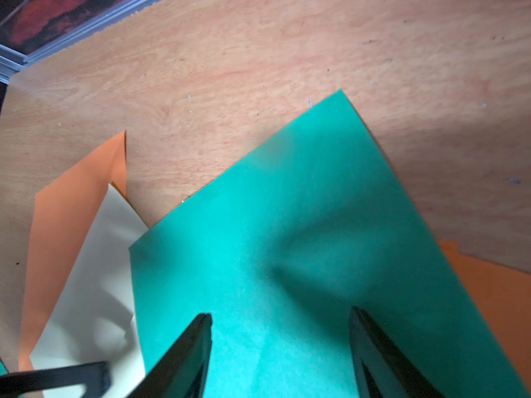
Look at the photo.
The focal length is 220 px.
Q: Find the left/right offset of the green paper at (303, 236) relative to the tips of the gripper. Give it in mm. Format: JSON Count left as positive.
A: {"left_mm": -13}
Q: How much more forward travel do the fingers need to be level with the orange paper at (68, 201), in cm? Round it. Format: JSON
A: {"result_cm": 15}
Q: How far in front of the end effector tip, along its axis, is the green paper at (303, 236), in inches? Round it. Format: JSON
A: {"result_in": 1}
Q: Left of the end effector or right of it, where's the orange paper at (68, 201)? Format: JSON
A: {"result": "left"}
